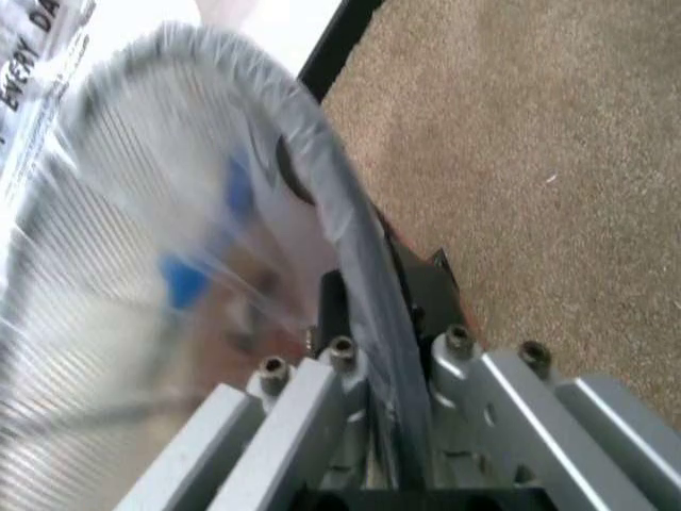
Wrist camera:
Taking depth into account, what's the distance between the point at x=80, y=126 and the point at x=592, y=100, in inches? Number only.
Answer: 14.8
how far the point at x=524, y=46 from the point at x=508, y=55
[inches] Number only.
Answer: 0.6
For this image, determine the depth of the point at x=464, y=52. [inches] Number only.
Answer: 15.2
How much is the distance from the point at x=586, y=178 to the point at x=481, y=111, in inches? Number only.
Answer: 4.5
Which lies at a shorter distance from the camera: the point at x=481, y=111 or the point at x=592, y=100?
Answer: point at x=592, y=100
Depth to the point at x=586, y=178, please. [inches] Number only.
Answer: 11.5
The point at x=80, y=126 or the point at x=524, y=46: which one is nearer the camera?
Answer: point at x=80, y=126
